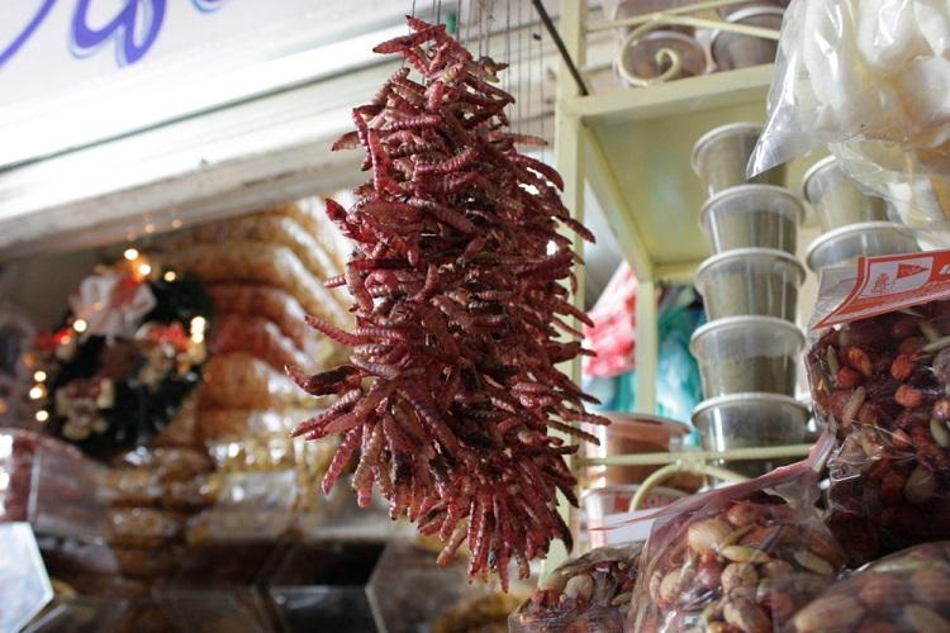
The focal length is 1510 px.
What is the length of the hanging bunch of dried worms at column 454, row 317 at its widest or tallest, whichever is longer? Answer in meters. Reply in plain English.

The real-world length of the hanging bunch of dried worms at column 454, row 317 comes to approximately 0.38 m.

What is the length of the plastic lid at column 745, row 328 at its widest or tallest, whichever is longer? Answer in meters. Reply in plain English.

The real-world length of the plastic lid at column 745, row 328 comes to approximately 0.09 m.

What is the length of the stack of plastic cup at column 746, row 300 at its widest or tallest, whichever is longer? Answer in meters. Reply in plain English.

The real-world length of the stack of plastic cup at column 746, row 300 comes to approximately 0.29 m.

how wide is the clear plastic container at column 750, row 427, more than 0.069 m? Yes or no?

yes

